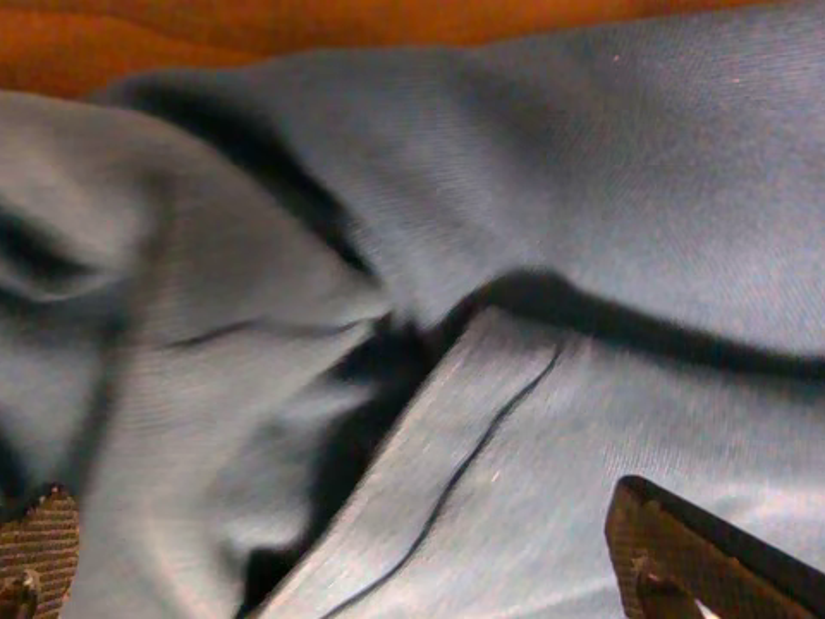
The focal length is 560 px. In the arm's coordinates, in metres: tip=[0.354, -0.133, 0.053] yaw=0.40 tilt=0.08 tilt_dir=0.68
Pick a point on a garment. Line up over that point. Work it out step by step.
Garment: pixel (329, 300)
Spot straight below the gripper: (311, 342)
Error right in the image ~ 0.005 m
Error up in the image ~ 0.012 m
Image right, in the arm's axes = (cos(yaw), sin(yaw)) = (cos(0.40), sin(0.40)) = (0.921, 0.389)
Image up, in the arm's axes = (-sin(yaw), cos(yaw)) = (-0.389, 0.921)
Move = error right * image right + error up * image up = 0.005 * (0.921, 0.389) + 0.012 * (-0.389, 0.921) = (0.000, 0.013) m
New position = tip + move = (0.354, -0.133) + (0.000, 0.013) = (0.354, -0.120) m
Length of the move = sqrt(0.000**2 + 0.013**2) = 0.013 m
Lined up already (within 0.02 m)? 0.013 < 0.02, so yes
